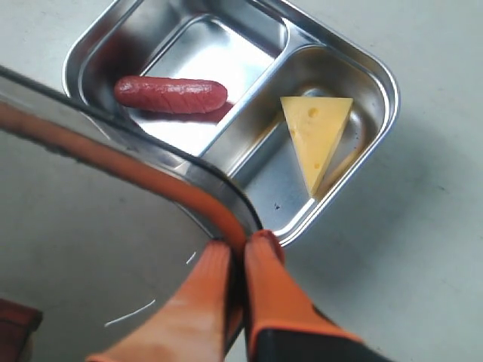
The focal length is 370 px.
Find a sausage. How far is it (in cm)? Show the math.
Location: (170, 94)
Opposite edges: (114, 92), (227, 99)
Size in pixels = sqrt((227 - 114)^2 + (99 - 92)^2) = 113 px
Real size: about 9.4 cm
Distance = focal length * real size / size in pixels = 370 * 9.4 / 113 = 30.8 cm
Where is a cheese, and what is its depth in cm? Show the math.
Location: (315, 127)
Opposite edges: (313, 197), (317, 96)
Size in pixels = sqrt((317 - 313)^2 + (197 - 96)^2) = 101 px
Real size: about 7.1 cm
Distance = focal length * real size / size in pixels = 370 * 7.1 / 101 = 26.0 cm
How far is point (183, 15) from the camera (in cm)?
33.5
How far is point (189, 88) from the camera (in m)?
0.294
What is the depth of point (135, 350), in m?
0.061
